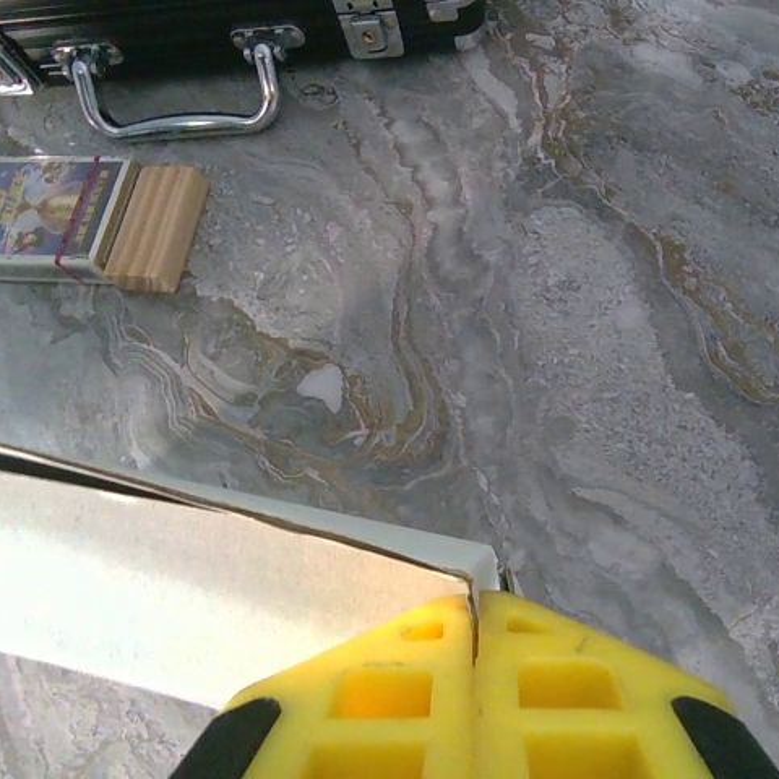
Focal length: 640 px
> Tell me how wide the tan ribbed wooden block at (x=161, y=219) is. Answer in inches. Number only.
1.3
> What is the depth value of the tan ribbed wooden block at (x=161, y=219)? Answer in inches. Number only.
11.3
